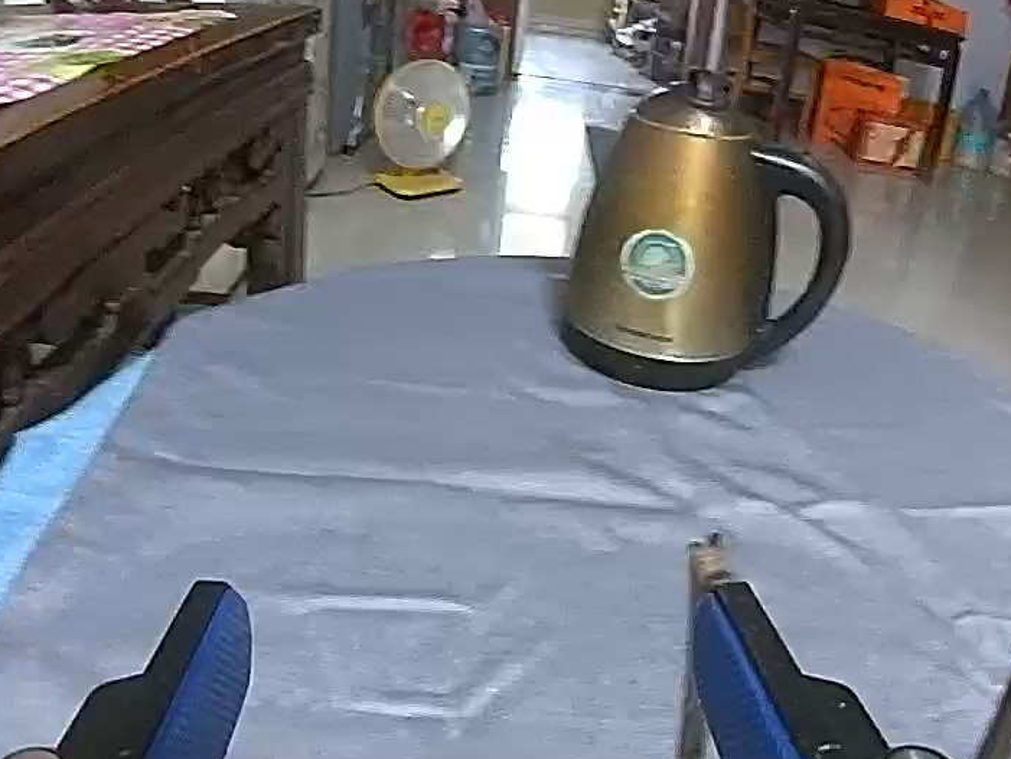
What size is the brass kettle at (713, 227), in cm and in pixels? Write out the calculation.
Real size ≈ 21.9 cm
Edge pixels: (600, 370), (778, 147)
Apparent size = √((778 − 600)² + (370 − 147)²) = 285 px
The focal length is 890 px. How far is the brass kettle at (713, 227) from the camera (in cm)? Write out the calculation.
Depth = focal length × real size ÷ apparent size = 890 × 21.9 ÷ 285 = 68.4 cm
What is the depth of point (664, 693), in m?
0.41
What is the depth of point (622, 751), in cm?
37.9
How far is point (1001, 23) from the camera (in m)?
4.06
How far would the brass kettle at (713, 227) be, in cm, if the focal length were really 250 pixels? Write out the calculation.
Depth = focal length × real size ÷ apparent size = 250 × 21.9 ÷ 285 = 19.2 cm
